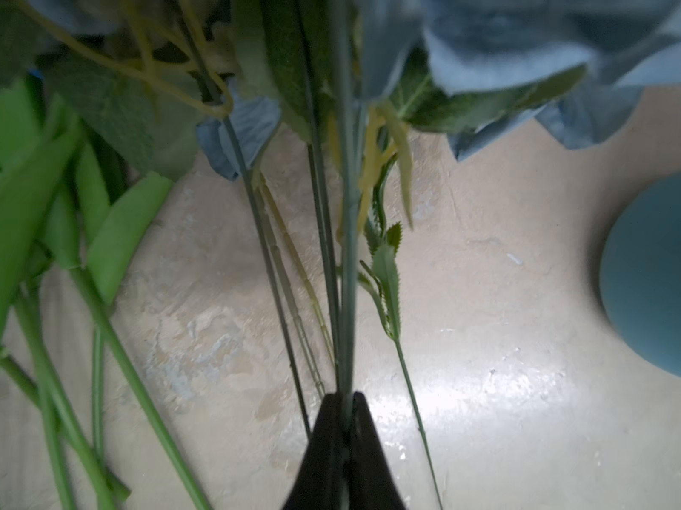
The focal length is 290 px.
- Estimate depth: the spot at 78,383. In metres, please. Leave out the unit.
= 0.170
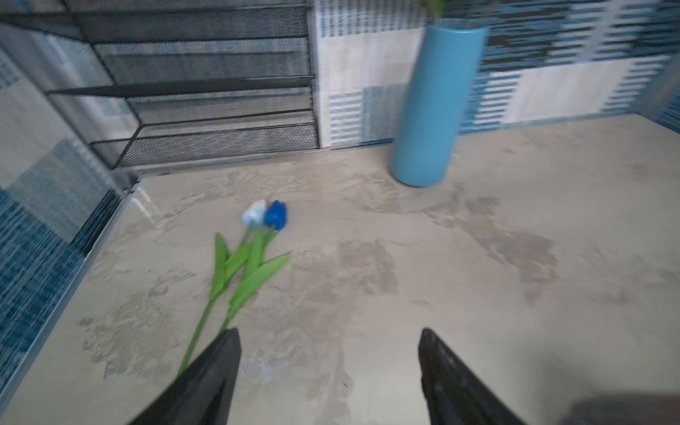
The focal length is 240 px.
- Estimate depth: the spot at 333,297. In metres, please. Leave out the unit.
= 0.296
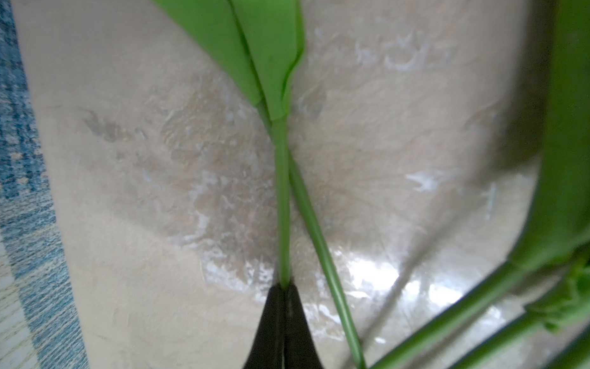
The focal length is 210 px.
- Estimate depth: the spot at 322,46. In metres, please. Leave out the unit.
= 0.065
